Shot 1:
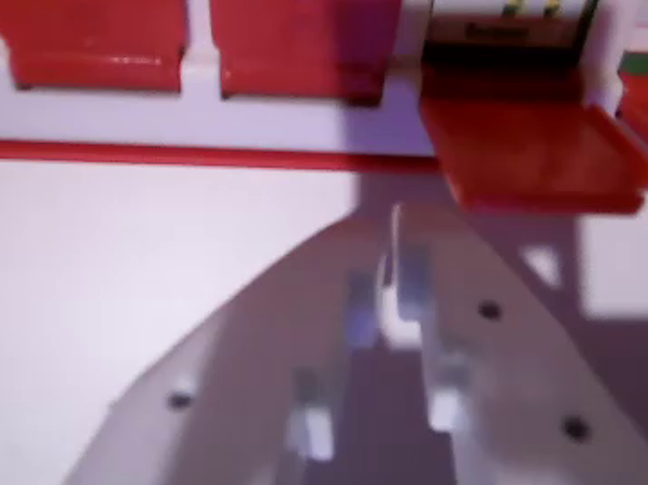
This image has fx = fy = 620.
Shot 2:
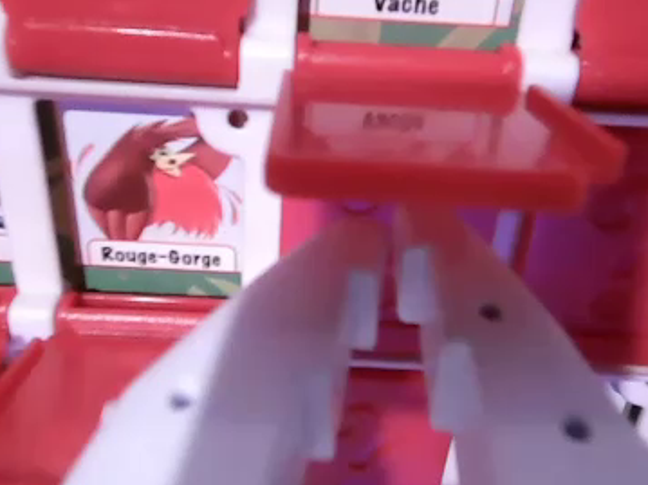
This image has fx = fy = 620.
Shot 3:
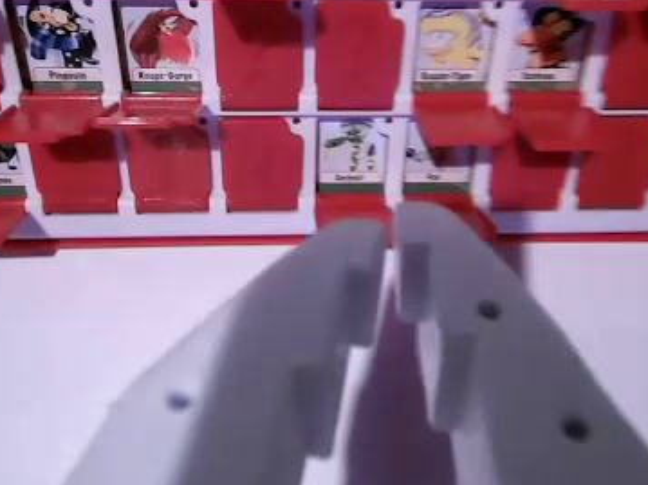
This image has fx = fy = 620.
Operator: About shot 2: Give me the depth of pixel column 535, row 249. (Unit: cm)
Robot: Around 8.4 cm.
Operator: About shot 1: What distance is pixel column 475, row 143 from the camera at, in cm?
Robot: Around 8.6 cm.
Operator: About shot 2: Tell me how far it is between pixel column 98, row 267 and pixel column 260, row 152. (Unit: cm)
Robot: Around 3.4 cm.
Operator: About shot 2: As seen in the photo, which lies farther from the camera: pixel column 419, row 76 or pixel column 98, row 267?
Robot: Pixel column 98, row 267.
